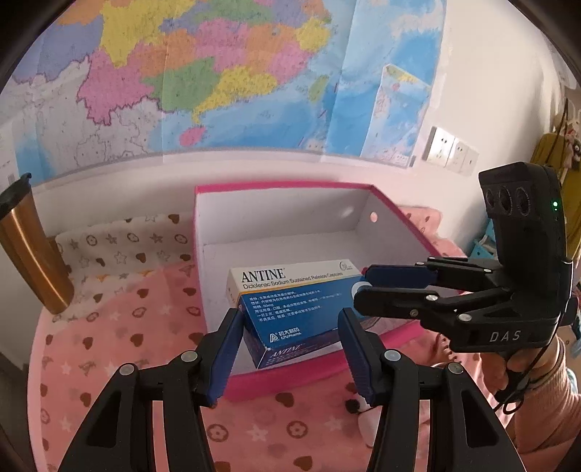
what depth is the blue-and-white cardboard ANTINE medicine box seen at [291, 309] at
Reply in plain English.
125 mm.
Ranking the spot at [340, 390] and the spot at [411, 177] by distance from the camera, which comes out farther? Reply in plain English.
The spot at [411, 177] is more distant.
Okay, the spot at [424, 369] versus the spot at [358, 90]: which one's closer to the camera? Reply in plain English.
Looks like the spot at [424, 369].
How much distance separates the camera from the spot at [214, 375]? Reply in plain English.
The spot at [214, 375] sits about 69 mm away.
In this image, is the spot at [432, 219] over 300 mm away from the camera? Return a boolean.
True
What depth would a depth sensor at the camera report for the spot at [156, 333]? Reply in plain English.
The camera is 222 mm from the spot at [156, 333].
